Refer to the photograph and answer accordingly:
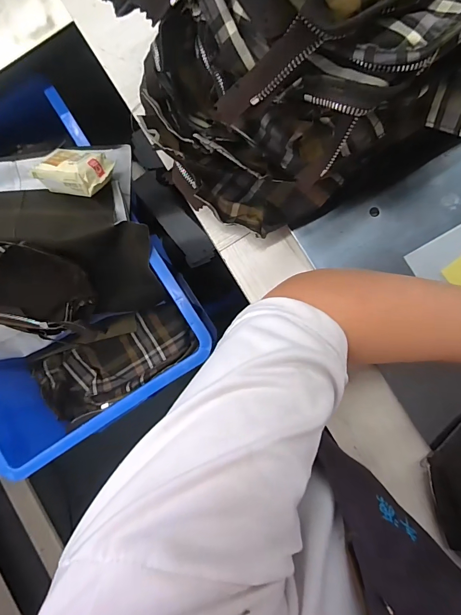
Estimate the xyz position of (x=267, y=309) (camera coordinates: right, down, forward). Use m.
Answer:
(0.025, 0.001, 0.236)

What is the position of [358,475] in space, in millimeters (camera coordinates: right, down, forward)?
(96, 126, 260)

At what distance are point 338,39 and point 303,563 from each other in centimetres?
27.4

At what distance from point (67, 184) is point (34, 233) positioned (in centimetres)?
8.1

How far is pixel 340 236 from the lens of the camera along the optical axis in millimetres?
338

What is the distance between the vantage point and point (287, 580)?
148 millimetres

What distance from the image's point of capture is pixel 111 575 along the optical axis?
0.418 feet

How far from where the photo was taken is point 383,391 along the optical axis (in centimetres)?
32.6

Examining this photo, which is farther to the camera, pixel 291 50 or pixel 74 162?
pixel 74 162

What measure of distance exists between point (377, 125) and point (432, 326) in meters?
0.152

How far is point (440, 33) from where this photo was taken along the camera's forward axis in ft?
0.607

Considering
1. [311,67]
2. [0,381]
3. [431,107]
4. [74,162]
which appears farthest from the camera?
[0,381]

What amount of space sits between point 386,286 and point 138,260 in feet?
1.234

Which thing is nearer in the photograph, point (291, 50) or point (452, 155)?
point (291, 50)

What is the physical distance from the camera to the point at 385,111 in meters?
0.244

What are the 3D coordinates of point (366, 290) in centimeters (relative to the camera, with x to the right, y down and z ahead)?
(9.8, -1.2, 25.0)

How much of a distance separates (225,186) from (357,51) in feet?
0.565

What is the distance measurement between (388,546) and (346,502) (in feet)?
0.106

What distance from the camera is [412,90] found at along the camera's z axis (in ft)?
0.771

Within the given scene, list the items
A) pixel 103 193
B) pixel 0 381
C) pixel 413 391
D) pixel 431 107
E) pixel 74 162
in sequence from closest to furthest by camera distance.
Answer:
pixel 431 107
pixel 413 391
pixel 74 162
pixel 103 193
pixel 0 381

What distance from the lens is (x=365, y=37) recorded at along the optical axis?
0.628 ft

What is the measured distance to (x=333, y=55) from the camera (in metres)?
0.199

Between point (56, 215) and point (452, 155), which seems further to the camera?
point (56, 215)
